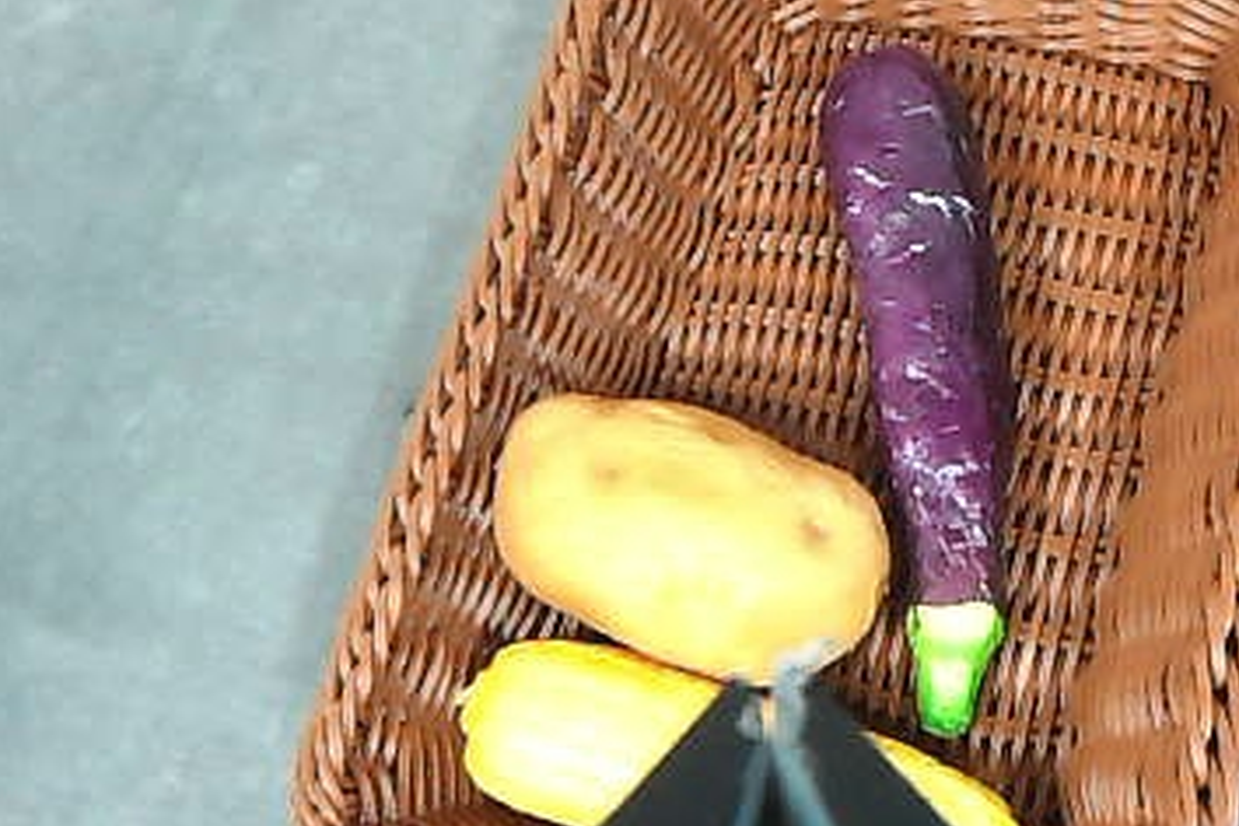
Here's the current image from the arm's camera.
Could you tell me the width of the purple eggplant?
roughly 0.032 m
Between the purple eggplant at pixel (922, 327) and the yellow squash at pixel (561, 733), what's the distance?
roughly 0.124 m
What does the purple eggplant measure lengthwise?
roughly 0.154 m
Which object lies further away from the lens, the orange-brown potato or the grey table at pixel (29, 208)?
the grey table
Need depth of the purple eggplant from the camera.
roughly 0.371 m
